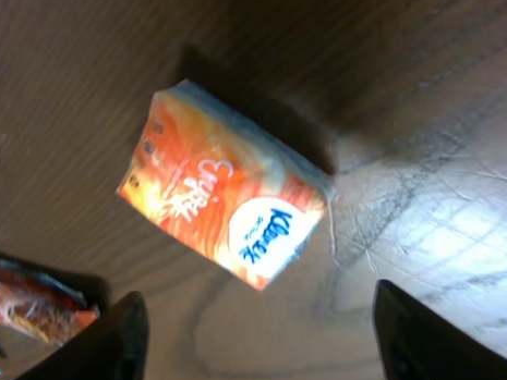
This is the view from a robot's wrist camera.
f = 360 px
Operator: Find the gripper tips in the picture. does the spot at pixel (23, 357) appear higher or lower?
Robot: lower
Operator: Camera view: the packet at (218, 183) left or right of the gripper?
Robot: left
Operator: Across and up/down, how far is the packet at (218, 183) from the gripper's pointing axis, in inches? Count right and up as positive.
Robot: -0.5, 0.8
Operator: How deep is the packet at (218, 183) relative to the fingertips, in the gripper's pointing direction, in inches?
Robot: 1.7
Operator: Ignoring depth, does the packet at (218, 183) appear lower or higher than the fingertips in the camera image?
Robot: higher
